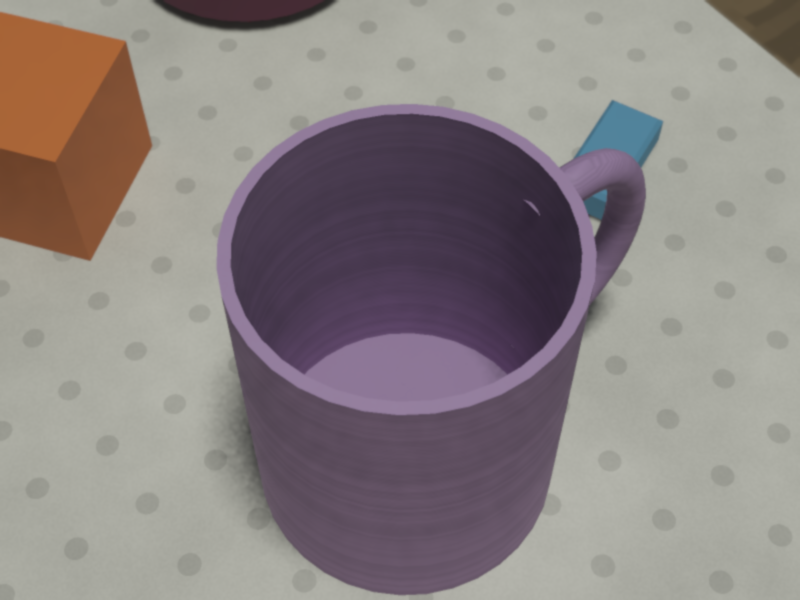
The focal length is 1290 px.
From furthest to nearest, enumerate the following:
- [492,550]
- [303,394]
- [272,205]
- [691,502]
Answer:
[691,502]
[492,550]
[272,205]
[303,394]

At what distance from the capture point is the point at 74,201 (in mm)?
374

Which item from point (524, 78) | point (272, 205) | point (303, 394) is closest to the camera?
point (303, 394)

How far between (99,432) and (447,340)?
10.2cm

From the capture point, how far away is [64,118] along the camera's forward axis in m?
0.36

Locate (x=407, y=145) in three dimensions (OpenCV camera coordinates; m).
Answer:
(0.002, -0.037, 0.306)

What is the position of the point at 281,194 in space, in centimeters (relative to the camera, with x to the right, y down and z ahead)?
(-2.7, -2.4, 29.9)

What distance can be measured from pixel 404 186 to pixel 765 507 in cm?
13.3

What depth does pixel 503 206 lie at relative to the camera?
1.023ft

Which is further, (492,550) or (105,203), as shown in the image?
(105,203)

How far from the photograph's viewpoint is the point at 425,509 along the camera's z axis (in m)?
0.29

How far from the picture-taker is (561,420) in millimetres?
307

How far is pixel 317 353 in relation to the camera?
36.7cm

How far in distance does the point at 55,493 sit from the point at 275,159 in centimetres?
12.6

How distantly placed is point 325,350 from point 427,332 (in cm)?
3.0

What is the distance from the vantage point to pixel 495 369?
370 mm

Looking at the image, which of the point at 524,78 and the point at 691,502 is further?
the point at 524,78

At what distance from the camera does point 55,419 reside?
366 mm

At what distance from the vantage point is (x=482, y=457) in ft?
0.91

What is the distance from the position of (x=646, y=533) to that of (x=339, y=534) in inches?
3.47

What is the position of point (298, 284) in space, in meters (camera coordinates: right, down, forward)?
(-0.026, -0.004, 0.333)
